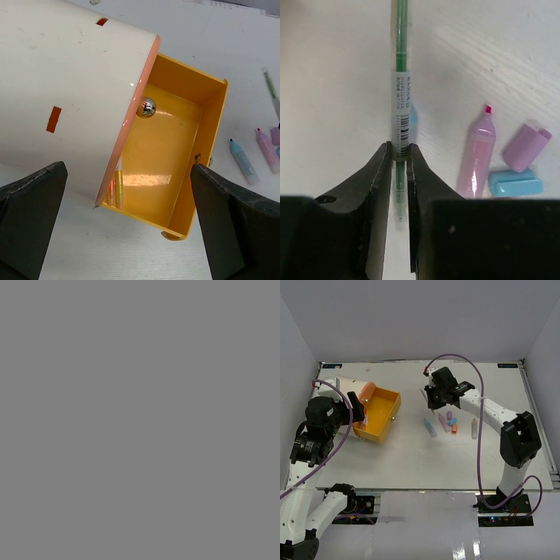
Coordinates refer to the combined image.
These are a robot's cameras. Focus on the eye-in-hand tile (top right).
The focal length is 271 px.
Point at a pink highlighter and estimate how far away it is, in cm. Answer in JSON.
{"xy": [477, 153], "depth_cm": 25.4}
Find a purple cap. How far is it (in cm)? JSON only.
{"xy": [525, 146], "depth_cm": 23.9}
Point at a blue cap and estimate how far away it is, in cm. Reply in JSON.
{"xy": [515, 183], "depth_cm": 24.7}
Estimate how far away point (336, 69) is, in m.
0.265
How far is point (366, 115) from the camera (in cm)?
27.0
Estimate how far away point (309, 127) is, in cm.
28.1
